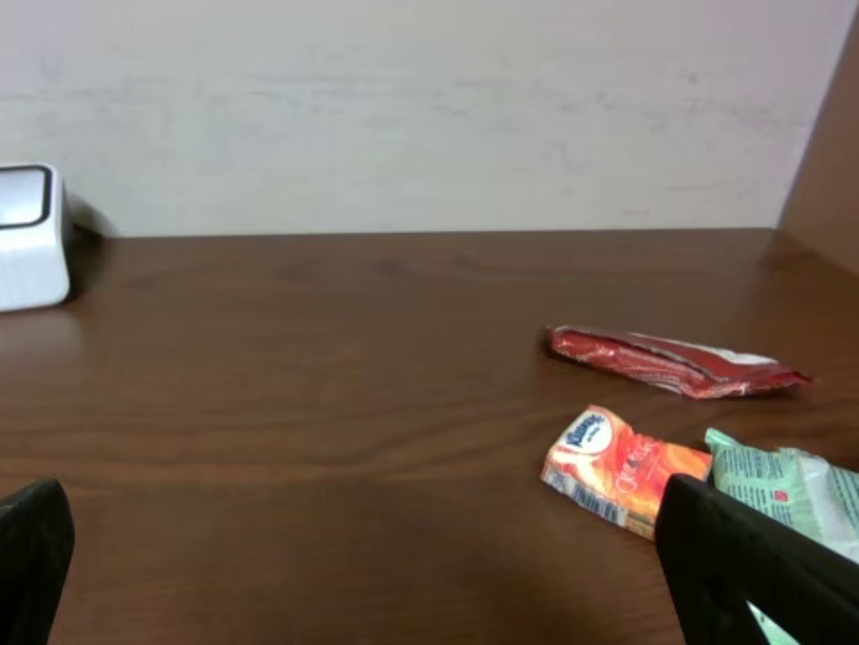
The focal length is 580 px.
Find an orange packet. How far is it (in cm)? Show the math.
Position in the image: (605, 470)
Endpoints: (603, 517), (640, 434)
Size in pixels = sqrt((640 - 603)^2 + (517 - 434)^2) = 91 px
Real size ≈ 5.0 cm
Depth = focal length * real size / size in pixels = 580 * 5.0 / 91 = 31.9 cm
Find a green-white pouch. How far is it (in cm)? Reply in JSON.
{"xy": [793, 498], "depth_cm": 27.6}
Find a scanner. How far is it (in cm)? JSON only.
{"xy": [4, 240], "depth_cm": 44.4}
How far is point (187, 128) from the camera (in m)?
0.56
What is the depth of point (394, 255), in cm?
58.4
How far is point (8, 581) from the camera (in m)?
0.08
